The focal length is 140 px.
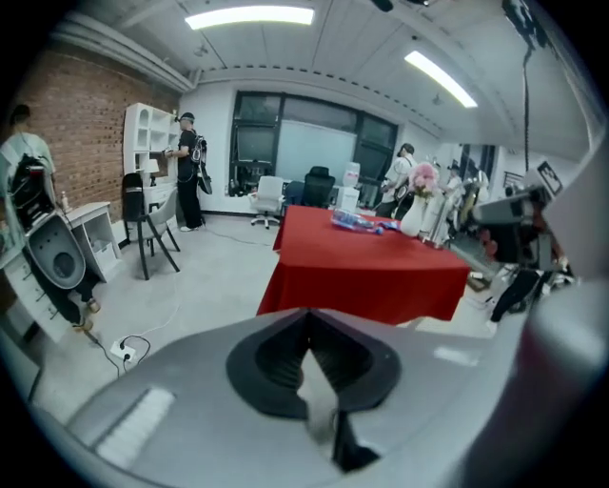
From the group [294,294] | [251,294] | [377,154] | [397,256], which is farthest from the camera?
[377,154]

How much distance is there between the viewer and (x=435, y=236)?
573 mm

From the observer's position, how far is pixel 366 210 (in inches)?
123.94

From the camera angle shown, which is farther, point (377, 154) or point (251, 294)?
point (377, 154)

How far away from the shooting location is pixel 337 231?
0.567 meters

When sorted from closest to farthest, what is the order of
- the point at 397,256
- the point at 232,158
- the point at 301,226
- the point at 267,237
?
the point at 397,256 → the point at 301,226 → the point at 267,237 → the point at 232,158

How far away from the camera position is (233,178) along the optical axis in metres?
2.730

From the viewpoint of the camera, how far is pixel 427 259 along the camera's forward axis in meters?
0.438

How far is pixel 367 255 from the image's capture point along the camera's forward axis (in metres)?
0.411

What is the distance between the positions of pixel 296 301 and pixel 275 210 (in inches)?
84.81

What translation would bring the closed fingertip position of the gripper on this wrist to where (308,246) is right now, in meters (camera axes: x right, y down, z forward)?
(0.001, -0.031, 0.307)

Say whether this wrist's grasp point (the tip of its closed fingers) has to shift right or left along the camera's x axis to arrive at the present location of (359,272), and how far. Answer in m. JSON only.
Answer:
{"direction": "right", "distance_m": 0.127}

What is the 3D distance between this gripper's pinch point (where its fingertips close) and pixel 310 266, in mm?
217

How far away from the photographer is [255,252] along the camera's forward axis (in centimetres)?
173.7

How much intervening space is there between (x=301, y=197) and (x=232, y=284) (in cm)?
172.5

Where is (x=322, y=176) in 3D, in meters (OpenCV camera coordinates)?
(0.262, -0.981, 2.166)

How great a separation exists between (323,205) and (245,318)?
1859mm

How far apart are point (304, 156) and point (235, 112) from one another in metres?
1.698

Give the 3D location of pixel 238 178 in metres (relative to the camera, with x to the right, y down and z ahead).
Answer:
(-1.444, -1.288, 2.793)

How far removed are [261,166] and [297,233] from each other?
2.839 m

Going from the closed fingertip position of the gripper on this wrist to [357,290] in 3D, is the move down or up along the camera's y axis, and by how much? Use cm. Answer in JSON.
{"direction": "down", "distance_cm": 8.4}

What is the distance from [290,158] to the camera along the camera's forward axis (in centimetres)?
272.4

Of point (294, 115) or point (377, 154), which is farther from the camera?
point (377, 154)

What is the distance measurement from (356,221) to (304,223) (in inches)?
8.81

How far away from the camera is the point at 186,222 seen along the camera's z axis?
1855mm

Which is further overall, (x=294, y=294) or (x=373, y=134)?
(x=373, y=134)

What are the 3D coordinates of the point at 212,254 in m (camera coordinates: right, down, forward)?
(-1.092, 0.193, 1.512)
